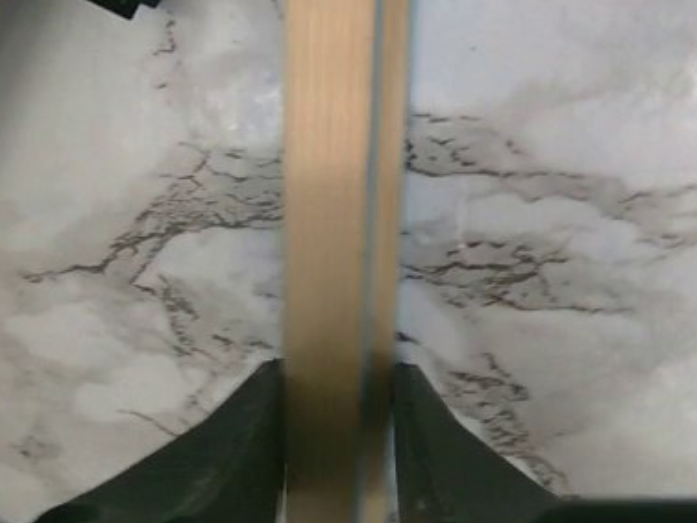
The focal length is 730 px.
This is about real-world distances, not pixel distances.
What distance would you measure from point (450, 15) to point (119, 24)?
0.063 metres

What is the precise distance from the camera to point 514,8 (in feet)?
0.428

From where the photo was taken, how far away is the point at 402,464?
0.127 m

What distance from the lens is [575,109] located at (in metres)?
0.134

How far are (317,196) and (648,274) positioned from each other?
66 millimetres

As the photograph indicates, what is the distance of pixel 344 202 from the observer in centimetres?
12.9

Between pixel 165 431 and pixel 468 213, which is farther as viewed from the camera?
pixel 165 431

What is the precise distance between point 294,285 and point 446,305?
32mm

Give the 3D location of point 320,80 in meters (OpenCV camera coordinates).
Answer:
(-0.005, -0.031, 0.125)

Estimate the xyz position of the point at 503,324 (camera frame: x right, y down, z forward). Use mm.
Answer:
(32, 13, 146)

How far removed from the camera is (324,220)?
0.130 m

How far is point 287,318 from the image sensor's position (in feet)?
0.446

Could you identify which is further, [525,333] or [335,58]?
[525,333]

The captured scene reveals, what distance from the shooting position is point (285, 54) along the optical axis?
0.126 meters

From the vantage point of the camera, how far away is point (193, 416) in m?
0.161

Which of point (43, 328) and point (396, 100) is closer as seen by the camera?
point (396, 100)

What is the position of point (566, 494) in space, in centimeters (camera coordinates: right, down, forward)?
(4.7, 5.0, 15.2)

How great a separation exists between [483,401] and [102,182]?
0.091m

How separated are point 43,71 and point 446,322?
0.094 m

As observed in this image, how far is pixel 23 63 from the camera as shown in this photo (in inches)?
5.71

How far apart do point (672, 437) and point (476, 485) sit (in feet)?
0.273
